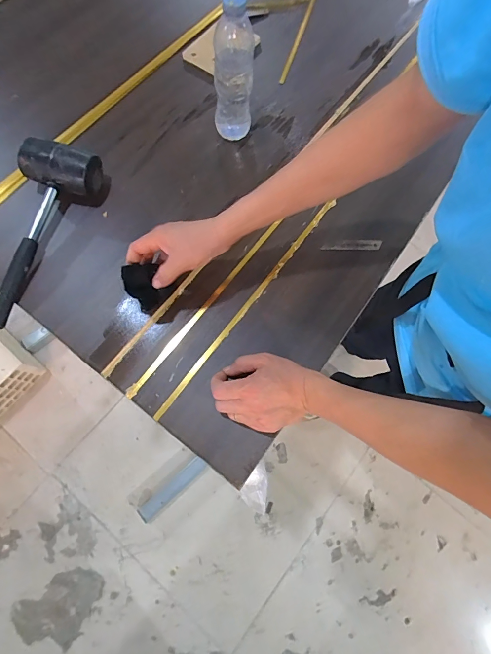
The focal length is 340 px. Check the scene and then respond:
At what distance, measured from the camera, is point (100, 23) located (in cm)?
68.8

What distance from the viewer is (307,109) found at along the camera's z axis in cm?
65.1

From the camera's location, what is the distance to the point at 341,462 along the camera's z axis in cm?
131.4

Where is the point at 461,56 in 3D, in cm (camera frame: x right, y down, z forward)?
(17.1, -21.4, 25.9)

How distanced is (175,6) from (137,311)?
0.740 meters

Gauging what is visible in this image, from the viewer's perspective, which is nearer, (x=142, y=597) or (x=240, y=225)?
(x=240, y=225)

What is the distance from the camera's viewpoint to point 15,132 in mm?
631

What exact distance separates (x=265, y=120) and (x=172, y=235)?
0.372 m

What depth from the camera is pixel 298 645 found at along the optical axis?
1.169 metres

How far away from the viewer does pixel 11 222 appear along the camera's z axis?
562 mm

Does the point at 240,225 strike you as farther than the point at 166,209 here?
No

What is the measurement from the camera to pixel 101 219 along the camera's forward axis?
0.567 m

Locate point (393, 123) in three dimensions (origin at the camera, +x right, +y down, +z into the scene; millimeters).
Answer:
(161, -223, 361)

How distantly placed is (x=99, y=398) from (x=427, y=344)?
124.6cm

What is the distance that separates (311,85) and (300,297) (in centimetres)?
45.4

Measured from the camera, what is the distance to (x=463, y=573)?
123.4 centimetres

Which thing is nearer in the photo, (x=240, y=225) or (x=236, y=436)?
(x=240, y=225)

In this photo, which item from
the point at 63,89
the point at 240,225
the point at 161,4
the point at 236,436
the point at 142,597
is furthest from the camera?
the point at 142,597

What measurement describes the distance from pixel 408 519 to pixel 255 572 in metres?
0.560

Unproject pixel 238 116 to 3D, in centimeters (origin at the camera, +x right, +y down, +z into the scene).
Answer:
(-1.1, -36.5, 57.3)

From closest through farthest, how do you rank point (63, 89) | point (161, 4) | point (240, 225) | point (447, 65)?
point (447, 65), point (240, 225), point (63, 89), point (161, 4)

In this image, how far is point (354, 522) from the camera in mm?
1256

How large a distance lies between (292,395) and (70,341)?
0.331 metres
